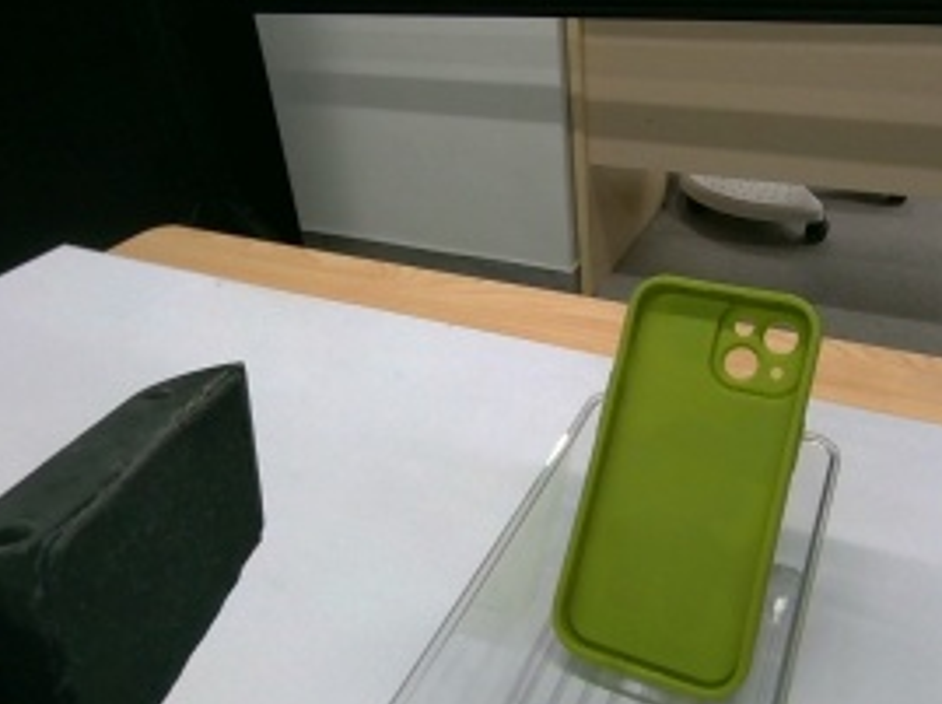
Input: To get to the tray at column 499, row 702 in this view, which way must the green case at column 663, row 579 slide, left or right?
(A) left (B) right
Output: (A)
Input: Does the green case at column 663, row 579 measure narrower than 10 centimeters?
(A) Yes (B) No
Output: (A)
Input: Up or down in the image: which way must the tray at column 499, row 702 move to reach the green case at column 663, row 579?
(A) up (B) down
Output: (A)
